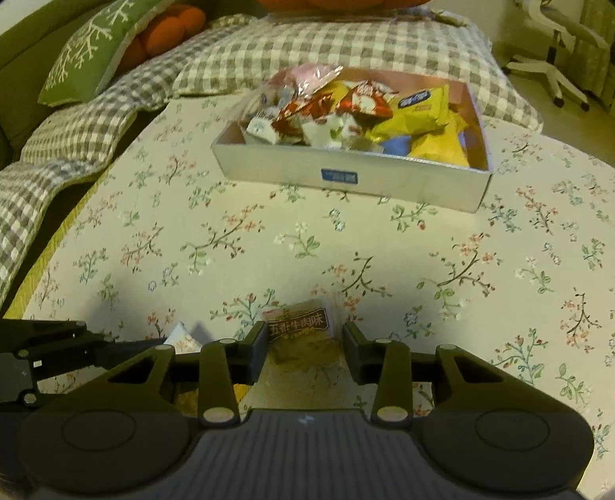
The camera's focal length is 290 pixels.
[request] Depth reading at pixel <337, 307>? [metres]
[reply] 0.200 m
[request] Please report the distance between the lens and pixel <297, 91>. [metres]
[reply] 0.290 m
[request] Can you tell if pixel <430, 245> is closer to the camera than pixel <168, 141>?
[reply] yep
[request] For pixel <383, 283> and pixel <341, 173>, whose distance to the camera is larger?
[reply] pixel <341, 173>
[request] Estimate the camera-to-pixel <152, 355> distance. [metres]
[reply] 0.079 m
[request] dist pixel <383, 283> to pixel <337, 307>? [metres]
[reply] 0.037 m
